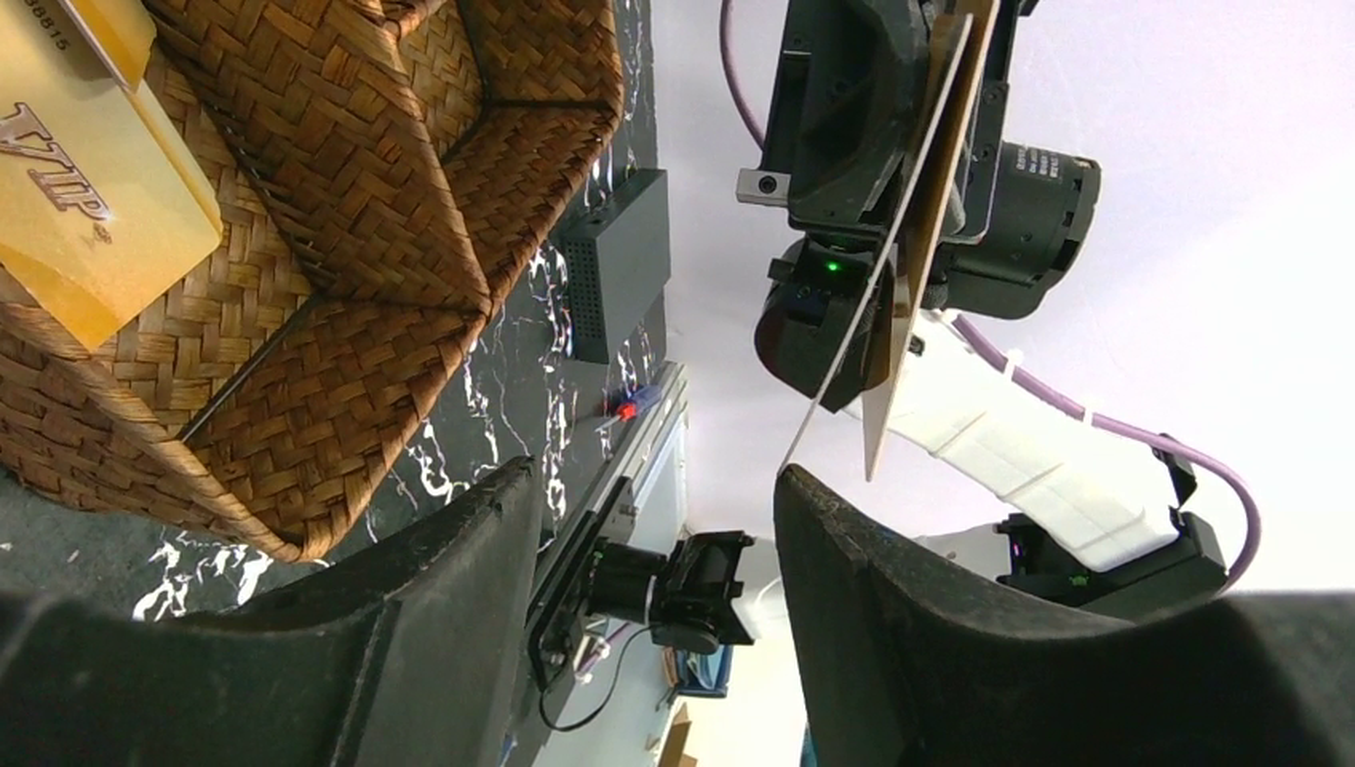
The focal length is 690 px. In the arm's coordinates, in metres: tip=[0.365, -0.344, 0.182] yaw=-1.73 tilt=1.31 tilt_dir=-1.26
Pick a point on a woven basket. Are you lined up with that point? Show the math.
Woven basket: at (227, 427)
Spot straight below the gripper: (91, 383)
Gap right in the picture ≈ 0.025 m
Gap up in the picture ≈ -0.024 m
Picture right, in the arm's axes = (cos(yaw), sin(yaw)) = (cos(-1.73), sin(-1.73)) = (-0.159, -0.987)
Picture up, in the arm's axes = (-sin(yaw), cos(yaw)) = (0.987, -0.159)
Move = gap right * picture right + gap up * picture up = 0.025 * (-0.159, -0.987) + (-0.024) * (0.987, -0.159) = (-0.028, -0.021) m
Goal = tip + move = (0.365, -0.344) + (-0.028, -0.021) = (0.337, -0.365) m
Distance to move = sqrt((-0.028)^2 + (-0.021)^2) = 0.035 m
Lined up (within 0.02 m)? 0.035 >= 0.02, so no
